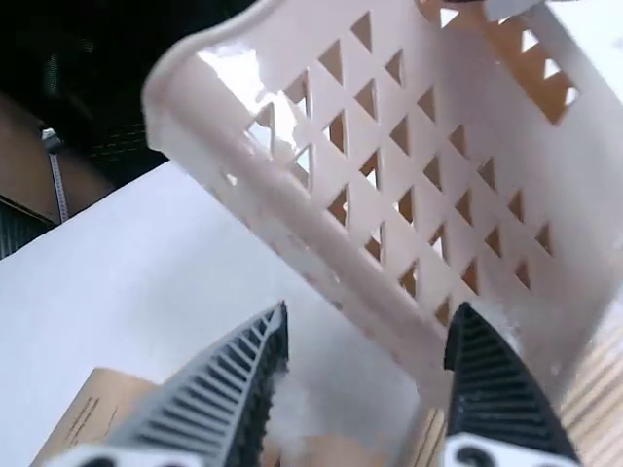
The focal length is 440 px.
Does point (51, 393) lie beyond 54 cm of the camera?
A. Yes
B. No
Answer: B
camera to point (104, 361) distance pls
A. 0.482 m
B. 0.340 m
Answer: B
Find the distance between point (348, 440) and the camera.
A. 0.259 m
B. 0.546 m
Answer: A
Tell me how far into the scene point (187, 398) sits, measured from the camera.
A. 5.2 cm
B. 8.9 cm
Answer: B
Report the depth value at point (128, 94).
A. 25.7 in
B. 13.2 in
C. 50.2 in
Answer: A
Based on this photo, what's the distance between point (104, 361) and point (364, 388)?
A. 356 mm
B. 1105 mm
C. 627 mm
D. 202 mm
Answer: D
